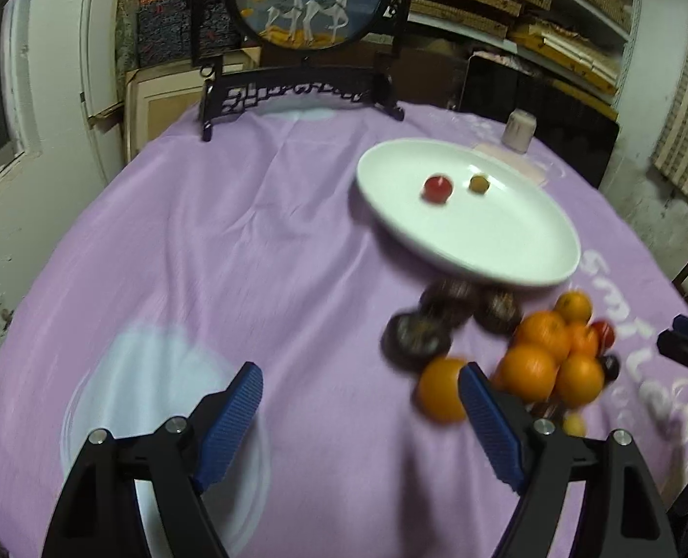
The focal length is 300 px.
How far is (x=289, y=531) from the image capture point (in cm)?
10.5

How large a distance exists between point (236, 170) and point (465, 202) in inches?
10.70

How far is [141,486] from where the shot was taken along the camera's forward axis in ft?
0.331

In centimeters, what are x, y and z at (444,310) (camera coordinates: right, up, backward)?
(6.5, -2.0, -18.8)

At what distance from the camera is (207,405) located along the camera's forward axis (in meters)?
0.082

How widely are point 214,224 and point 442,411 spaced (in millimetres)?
235

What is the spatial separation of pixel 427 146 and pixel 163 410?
399 mm

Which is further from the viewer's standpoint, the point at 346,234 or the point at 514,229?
the point at 514,229

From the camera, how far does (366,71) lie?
1.657 ft

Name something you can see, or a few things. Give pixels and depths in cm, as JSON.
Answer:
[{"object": "small red tomato", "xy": [438, 188], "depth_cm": 28.9}, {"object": "small pale jar", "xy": [519, 131], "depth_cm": 50.4}, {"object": "small yellow-brown fruit", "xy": [479, 183], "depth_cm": 32.7}, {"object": "white oval plate", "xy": [506, 253], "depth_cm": 26.4}, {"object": "black stand", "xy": [302, 79], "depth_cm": 47.0}]

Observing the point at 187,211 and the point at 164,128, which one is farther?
the point at 164,128

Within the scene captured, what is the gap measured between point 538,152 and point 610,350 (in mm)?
559

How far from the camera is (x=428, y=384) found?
150 mm

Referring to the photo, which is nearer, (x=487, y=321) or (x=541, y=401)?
(x=541, y=401)

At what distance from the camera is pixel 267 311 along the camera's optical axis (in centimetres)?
19.4

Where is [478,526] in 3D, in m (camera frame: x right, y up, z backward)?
(0.070, -0.133, -0.107)

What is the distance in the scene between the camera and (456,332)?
20.2 cm

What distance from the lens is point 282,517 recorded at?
0.359 ft
